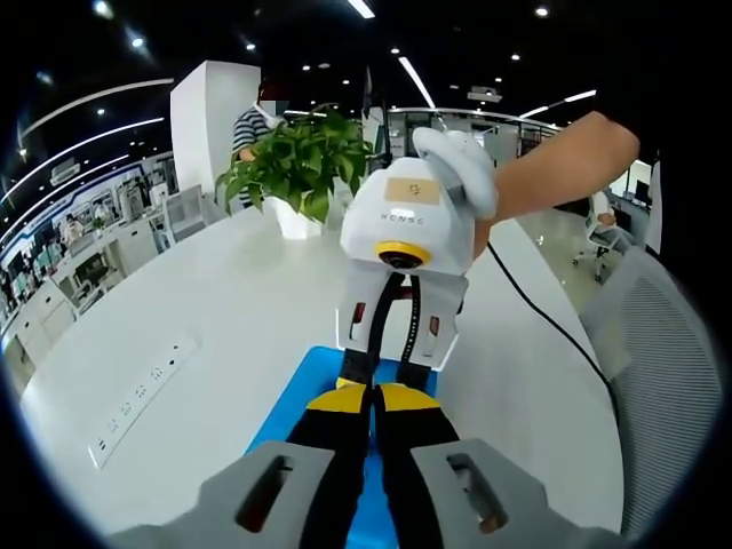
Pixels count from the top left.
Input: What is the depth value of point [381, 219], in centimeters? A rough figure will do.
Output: 11
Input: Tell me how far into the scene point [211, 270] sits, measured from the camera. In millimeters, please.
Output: 496
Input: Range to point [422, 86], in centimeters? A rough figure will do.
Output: 392
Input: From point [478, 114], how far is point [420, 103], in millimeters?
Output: 1487
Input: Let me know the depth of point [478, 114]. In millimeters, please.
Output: 4591
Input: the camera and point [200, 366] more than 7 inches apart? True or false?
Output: True
